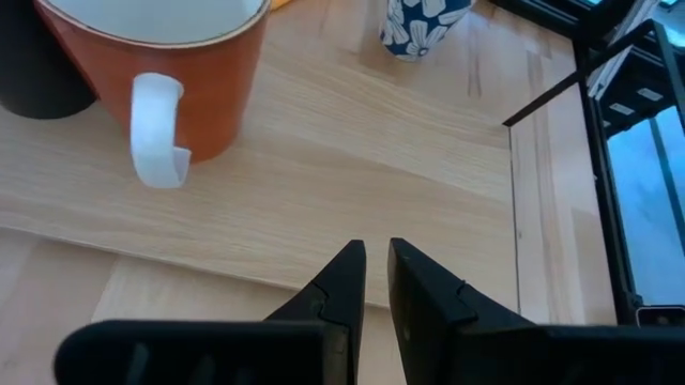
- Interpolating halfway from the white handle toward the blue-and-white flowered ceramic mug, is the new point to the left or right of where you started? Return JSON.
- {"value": "right"}
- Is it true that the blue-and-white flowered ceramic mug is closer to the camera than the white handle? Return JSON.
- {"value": "no"}
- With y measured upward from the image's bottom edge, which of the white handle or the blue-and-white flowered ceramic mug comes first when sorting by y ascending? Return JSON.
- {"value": "the white handle"}
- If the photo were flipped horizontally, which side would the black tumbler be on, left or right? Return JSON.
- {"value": "right"}
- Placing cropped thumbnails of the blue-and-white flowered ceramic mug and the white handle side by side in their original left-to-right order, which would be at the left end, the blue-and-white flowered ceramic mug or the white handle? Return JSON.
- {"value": "the white handle"}
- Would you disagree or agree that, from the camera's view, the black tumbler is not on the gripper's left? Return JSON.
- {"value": "disagree"}
